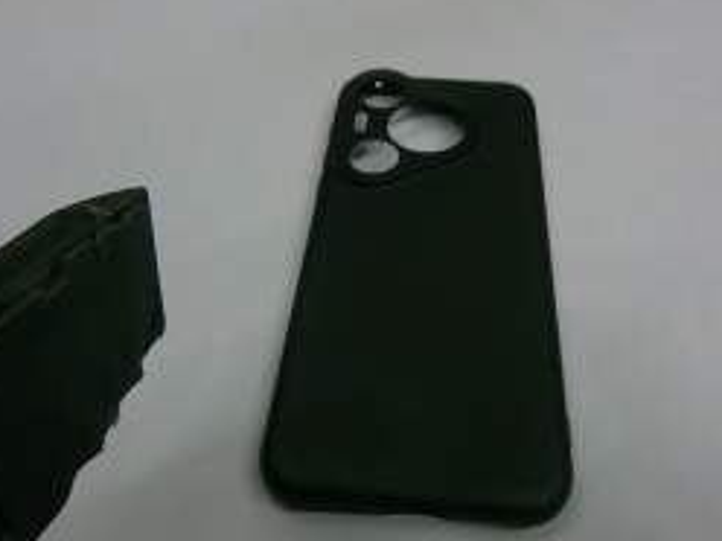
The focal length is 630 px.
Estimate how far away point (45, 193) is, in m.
0.218
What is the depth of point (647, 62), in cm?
28.0
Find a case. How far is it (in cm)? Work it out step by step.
Position in the image: (426, 309)
Opposite edges: (299, 286), (554, 305)
Span in the image = √((554 − 299)² + (305 − 286)²) = 256 px
Physical span ≈ 7.5 cm
Distance from the camera = focal length × physical span / span in the image = 630 × 7.5 / 256 = 18.5 cm
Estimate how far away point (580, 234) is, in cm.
21.3
